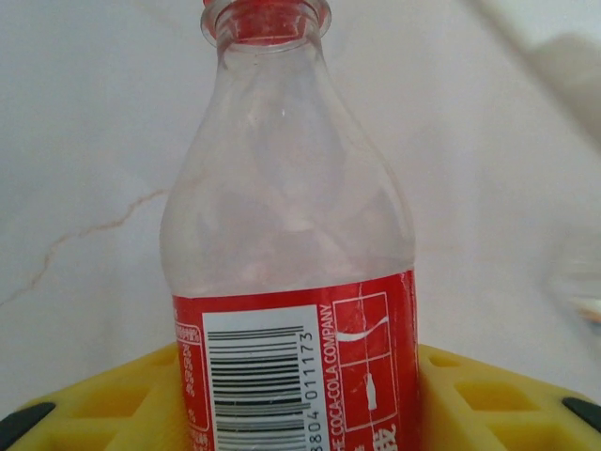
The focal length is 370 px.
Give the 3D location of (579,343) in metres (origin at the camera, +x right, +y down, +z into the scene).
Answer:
(0.197, 0.084, 0.258)

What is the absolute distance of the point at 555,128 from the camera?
0.925 feet

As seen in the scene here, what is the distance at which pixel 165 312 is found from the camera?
16.2cm

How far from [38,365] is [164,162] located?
96 mm

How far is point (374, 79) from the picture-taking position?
222 millimetres

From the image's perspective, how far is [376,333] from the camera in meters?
0.07

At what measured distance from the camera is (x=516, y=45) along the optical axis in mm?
281

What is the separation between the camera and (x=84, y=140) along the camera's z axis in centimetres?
15.9

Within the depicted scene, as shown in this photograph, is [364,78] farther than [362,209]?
Yes

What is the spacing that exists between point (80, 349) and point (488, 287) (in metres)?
0.23

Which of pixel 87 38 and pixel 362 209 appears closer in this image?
pixel 362 209

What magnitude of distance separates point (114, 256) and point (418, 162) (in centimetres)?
17.5

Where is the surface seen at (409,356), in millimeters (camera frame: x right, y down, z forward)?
(21, 25, 71)

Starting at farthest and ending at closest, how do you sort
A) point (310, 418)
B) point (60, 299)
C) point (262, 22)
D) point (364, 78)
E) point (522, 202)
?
point (522, 202) > point (364, 78) > point (60, 299) > point (262, 22) > point (310, 418)

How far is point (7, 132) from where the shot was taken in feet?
0.49

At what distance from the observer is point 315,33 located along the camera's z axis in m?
0.09

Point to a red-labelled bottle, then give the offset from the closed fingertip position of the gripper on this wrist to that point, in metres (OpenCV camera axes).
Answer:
(291, 216), offset (-0.003, -0.036, -0.025)

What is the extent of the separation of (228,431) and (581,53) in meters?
0.34
